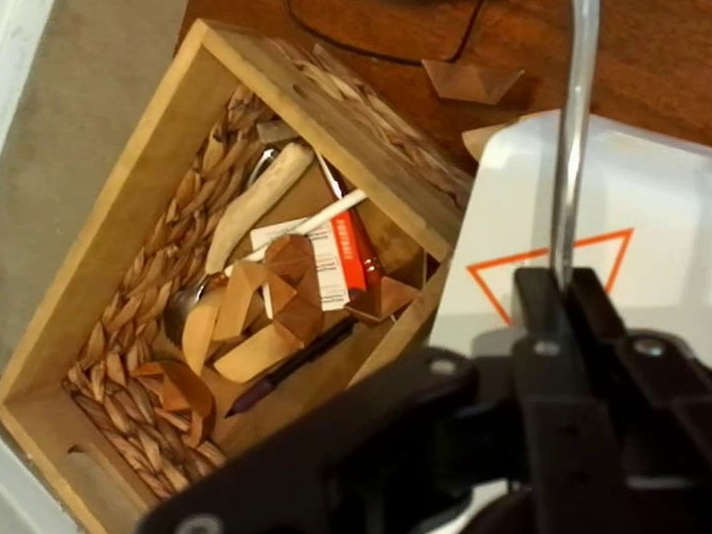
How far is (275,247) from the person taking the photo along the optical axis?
1.564 feet

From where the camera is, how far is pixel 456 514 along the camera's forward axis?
0.124 meters

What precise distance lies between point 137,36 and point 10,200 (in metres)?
0.545

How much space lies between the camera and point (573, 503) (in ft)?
0.269

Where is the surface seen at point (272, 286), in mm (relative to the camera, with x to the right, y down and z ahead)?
(-54, 12, 488)

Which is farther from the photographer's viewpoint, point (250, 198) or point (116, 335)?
point (116, 335)

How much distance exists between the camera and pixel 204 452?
1.805ft

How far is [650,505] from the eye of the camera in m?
0.091

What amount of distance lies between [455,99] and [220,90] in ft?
0.452

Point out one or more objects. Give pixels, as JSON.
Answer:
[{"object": "spoon", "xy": [577, 90]}]

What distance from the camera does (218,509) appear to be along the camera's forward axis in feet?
0.300

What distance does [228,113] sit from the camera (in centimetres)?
43.6

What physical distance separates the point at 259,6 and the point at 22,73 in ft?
4.446

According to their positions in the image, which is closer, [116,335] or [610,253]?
[610,253]

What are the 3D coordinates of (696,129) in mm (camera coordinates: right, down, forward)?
(183, -74, 379)

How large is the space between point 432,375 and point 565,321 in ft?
0.119

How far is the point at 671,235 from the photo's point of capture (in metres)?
0.204

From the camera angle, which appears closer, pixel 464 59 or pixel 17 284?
pixel 464 59
